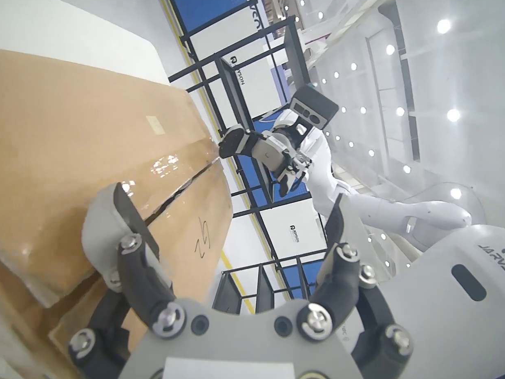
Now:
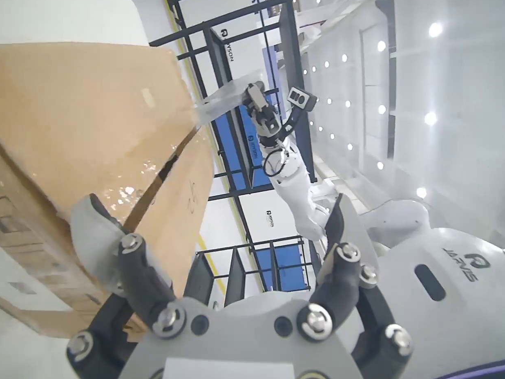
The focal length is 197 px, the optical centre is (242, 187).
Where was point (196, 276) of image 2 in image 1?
[224, 297]
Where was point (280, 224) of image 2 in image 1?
[306, 238]
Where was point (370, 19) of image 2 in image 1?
[375, 25]
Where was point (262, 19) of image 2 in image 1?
[268, 42]
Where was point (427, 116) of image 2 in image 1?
[449, 113]
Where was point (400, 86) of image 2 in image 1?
[416, 86]
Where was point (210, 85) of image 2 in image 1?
[224, 109]
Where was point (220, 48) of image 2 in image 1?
[231, 74]
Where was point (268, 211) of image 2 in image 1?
[292, 226]
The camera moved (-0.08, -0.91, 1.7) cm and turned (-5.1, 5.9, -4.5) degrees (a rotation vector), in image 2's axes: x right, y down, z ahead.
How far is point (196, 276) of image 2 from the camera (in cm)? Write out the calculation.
Same point in image 1: (224, 297)
Lens distortion: small
With the camera's turn undone = (224, 297) rotated by (5.1, -5.9, 4.5) degrees = (197, 274)
Disparity in y = 274 - 276 = -2 px, too small to triangulate
Depth ≈ 166.6 cm
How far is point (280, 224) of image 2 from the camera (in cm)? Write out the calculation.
Same point in image 1: (306, 238)
Lens distortion: small
With the camera's turn undone = (306, 238) rotated by (5.1, -5.9, 4.5) degrees = (280, 222)
Disparity in y = 222 - 224 = -2 px, too small to triangulate
Depth ≈ 359.2 cm
